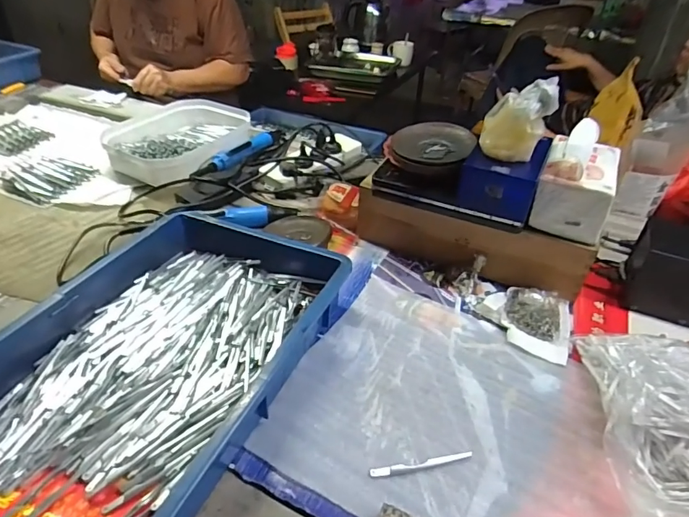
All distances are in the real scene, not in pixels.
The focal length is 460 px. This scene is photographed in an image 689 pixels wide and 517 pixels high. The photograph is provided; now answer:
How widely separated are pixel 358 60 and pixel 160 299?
6.104 ft

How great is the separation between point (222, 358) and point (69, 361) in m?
0.172

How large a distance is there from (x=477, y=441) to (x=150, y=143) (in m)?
0.787

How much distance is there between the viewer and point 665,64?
5.774 feet

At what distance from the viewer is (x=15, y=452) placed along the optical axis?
0.446m

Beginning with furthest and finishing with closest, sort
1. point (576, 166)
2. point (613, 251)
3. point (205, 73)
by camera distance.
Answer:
point (205, 73) > point (613, 251) > point (576, 166)

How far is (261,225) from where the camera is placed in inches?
29.81

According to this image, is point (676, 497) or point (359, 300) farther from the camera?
point (359, 300)

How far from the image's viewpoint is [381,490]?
436 mm

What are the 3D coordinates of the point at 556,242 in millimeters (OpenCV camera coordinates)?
(288, -21, 623)

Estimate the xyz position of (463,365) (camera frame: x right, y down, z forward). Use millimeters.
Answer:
(146, 132, 565)

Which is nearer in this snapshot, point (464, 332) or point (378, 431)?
point (378, 431)

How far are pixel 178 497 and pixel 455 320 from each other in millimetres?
403

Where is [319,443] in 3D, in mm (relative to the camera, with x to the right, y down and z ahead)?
(-26, 188, 469)

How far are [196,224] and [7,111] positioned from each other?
2.696 feet

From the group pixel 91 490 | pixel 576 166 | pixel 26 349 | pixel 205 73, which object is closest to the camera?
pixel 91 490

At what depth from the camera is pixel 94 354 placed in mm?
528

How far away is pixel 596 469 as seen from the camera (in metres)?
0.472

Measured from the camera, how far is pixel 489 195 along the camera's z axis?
590 mm

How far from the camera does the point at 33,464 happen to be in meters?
0.438

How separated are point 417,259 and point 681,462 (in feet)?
1.322

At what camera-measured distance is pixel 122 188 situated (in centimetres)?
88.2
